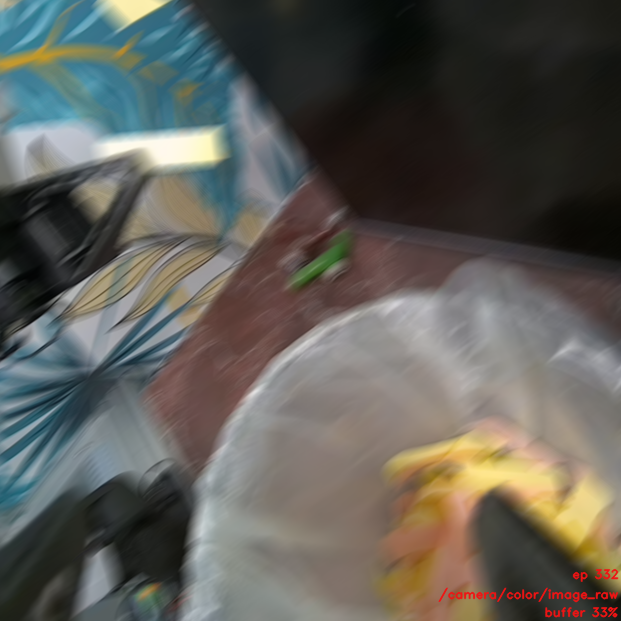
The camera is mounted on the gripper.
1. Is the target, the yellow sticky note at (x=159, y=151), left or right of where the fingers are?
left
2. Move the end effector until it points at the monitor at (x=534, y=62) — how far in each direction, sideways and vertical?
right 10.1 centimetres, up 8.2 centimetres
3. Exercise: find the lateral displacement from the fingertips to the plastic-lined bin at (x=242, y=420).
left 2.3 centimetres
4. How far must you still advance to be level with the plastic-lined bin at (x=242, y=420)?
12.2 centimetres
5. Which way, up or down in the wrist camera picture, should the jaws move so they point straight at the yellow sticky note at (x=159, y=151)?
up
